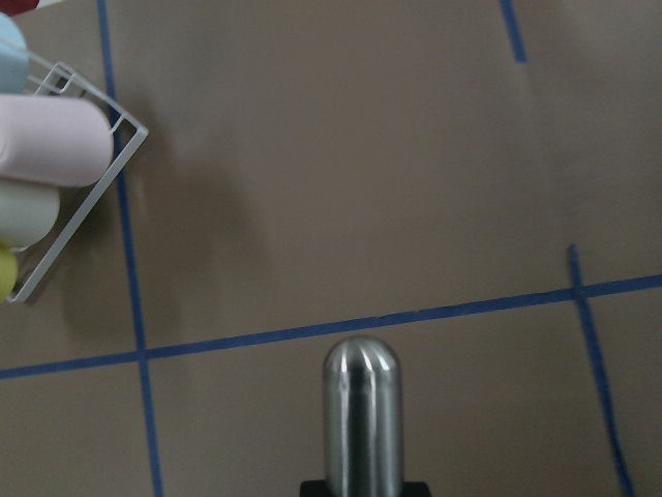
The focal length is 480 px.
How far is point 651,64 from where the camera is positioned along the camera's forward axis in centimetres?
39.8

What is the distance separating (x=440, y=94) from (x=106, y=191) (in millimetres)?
341

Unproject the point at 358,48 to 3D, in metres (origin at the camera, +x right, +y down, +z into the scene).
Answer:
(0.025, -0.189, 0.449)

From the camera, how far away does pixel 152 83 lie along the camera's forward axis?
48.9 centimetres

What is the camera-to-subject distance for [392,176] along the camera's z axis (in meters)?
0.43

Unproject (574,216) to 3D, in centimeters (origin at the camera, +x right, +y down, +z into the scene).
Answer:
(20.1, -2.8, 39.7)

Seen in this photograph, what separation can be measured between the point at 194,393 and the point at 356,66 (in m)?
0.34

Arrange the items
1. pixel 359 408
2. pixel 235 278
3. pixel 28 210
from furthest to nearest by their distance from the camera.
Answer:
pixel 235 278 → pixel 28 210 → pixel 359 408

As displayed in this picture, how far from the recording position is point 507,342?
0.40 metres

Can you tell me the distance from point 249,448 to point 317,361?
0.10 meters

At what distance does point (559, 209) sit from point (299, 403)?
27.8cm

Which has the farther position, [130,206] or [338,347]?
[130,206]

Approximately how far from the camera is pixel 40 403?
0.48m

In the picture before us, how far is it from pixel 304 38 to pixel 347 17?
4.5 cm

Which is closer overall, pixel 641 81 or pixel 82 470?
pixel 641 81

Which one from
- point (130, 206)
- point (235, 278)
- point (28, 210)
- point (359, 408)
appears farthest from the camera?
point (130, 206)

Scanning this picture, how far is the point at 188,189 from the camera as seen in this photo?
47.1 cm

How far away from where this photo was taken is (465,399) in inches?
15.77

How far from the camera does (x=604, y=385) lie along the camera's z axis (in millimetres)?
381

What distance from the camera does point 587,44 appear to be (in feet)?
1.34

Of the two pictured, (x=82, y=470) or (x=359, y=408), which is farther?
(x=82, y=470)

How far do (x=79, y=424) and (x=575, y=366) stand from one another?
1.503 ft

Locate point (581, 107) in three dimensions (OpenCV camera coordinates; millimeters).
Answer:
(211, -121, 405)
